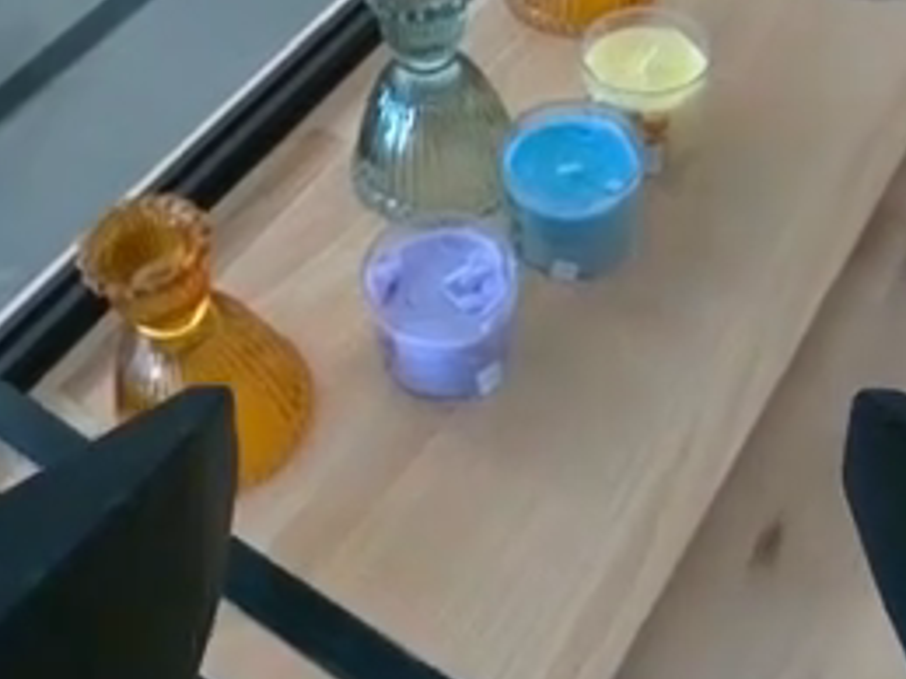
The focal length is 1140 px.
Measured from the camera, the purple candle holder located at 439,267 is 15.0in away.
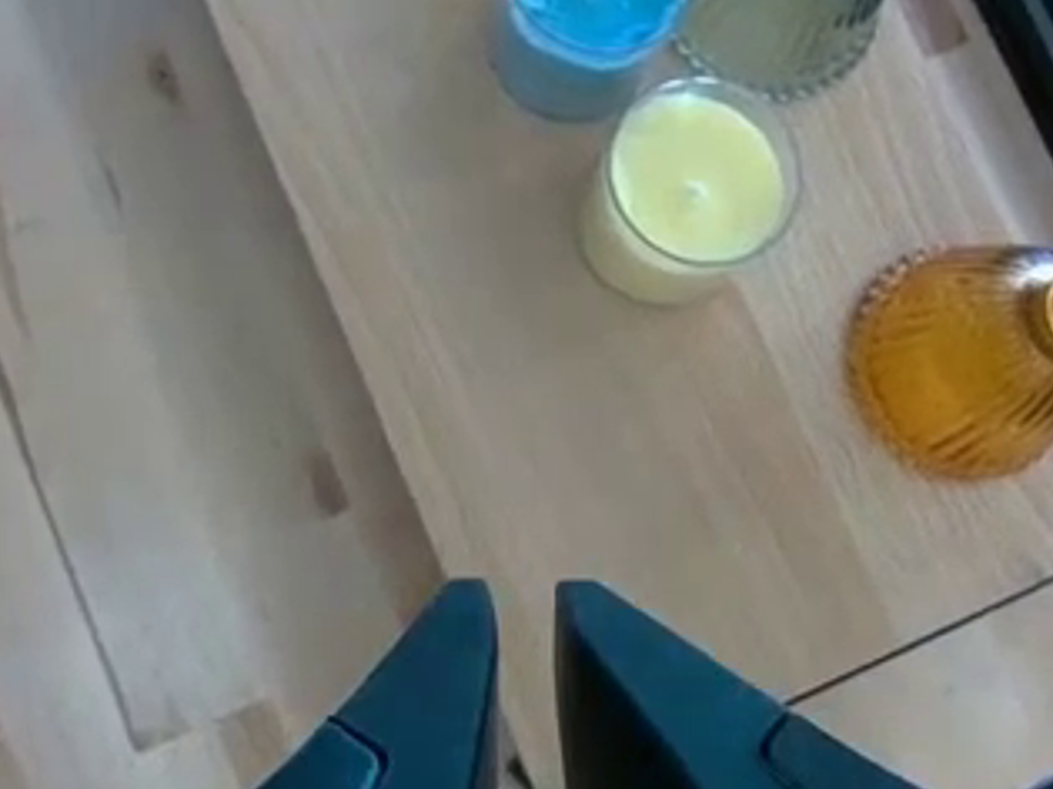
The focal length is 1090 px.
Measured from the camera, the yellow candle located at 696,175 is 11.0in away.
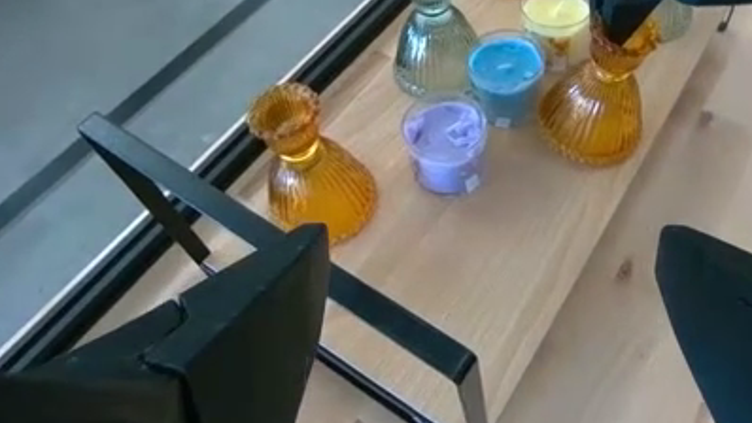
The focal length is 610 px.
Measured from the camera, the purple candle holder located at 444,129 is 14.7in away.
